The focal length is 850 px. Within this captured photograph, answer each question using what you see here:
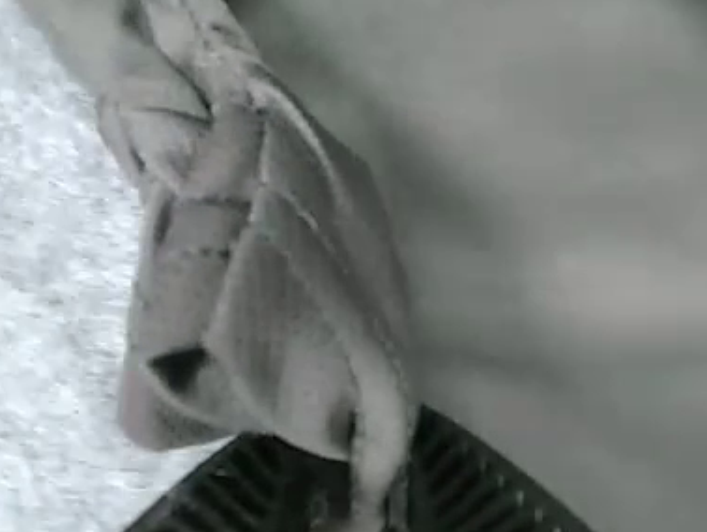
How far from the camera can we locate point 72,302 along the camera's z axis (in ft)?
0.548

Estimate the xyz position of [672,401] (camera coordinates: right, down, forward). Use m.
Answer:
(0.054, 0.023, 0.140)

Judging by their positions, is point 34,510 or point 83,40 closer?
point 83,40

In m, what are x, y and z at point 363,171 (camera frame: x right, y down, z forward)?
(0.002, -0.015, 0.133)

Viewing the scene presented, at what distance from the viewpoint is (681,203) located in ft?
0.417

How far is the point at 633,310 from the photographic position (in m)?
0.135

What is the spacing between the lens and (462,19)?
12.3 cm

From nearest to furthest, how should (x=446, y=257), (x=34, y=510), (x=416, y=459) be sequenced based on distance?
1. (x=416, y=459)
2. (x=446, y=257)
3. (x=34, y=510)

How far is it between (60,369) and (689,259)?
0.122 metres

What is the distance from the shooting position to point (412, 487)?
113mm

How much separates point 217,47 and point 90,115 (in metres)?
0.033

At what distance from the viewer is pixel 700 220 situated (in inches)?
5.03

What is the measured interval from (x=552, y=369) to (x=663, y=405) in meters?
0.020

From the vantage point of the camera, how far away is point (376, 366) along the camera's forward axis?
119 millimetres

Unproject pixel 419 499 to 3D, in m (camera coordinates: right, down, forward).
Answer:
(0.009, 0.030, 0.109)

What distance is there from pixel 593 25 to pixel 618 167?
2.1 cm

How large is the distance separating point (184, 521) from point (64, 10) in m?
0.077

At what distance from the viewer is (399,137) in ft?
0.431

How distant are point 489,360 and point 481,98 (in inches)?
1.76

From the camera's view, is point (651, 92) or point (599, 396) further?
point (599, 396)

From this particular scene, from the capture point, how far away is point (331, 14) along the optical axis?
0.415ft

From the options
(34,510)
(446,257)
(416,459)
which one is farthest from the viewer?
(34,510)

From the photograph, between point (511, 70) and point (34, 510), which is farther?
point (34, 510)
